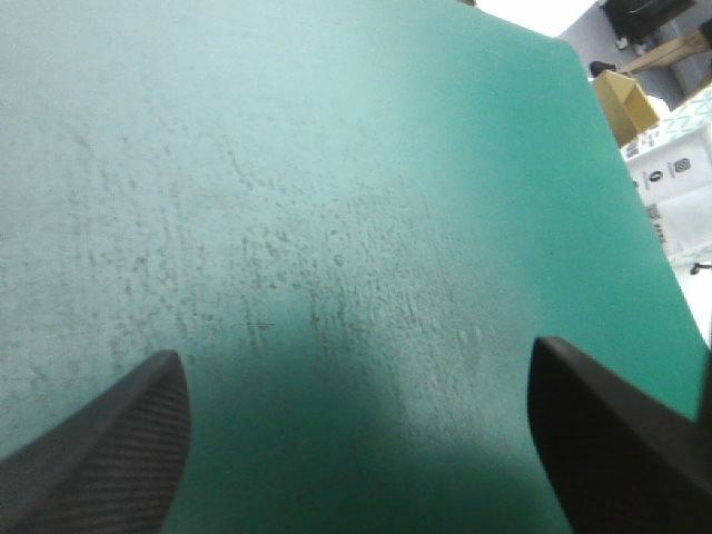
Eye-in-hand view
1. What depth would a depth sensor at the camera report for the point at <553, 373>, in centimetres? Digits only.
10.6
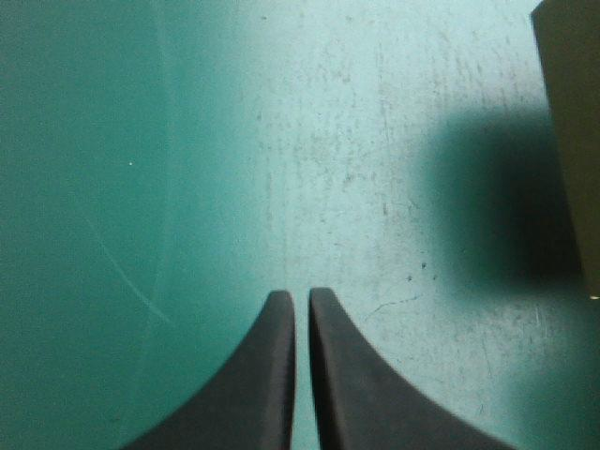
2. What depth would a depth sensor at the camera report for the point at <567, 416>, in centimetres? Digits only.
29.7
